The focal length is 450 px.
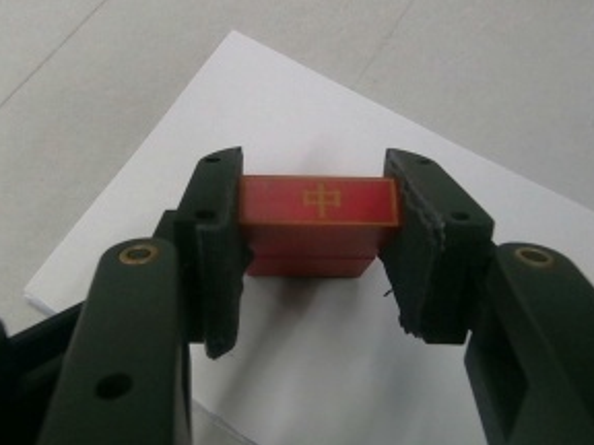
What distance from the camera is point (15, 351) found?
6.6 centimetres

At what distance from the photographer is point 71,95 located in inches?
5.64

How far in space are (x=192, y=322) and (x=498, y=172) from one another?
0.11 metres

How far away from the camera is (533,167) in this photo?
0.472 ft

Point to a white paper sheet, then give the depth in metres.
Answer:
(543, 223), 0.137 metres

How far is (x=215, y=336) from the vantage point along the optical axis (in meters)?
0.09

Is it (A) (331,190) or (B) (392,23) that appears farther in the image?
(B) (392,23)

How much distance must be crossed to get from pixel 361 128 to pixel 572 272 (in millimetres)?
84

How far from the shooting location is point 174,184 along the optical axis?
0.441ft

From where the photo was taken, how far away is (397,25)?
16.0 centimetres

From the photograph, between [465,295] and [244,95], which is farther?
[244,95]

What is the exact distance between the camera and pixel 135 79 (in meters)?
0.15

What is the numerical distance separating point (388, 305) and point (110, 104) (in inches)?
4.22

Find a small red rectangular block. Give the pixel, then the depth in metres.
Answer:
(320, 225), 0.097 metres

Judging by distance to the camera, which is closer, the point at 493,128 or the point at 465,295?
the point at 465,295

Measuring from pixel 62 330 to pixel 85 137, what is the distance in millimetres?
84

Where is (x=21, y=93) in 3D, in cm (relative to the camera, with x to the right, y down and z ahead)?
(-9.0, -4.2, 14.3)

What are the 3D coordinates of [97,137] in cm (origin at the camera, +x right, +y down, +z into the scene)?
(-6.3, -2.7, 13.9)

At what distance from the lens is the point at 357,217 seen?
98 millimetres
